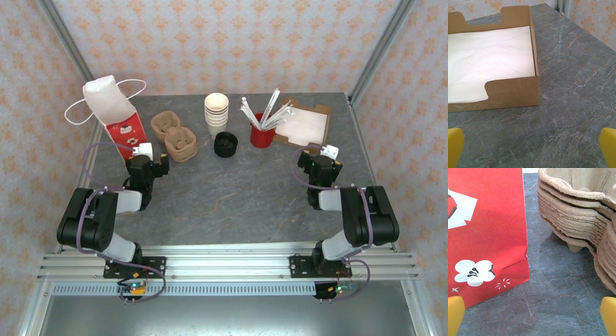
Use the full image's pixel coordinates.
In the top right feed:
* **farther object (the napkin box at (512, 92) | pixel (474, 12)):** pixel (474, 12)
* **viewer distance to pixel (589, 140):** 6.2in
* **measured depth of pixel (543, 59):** 10.0in
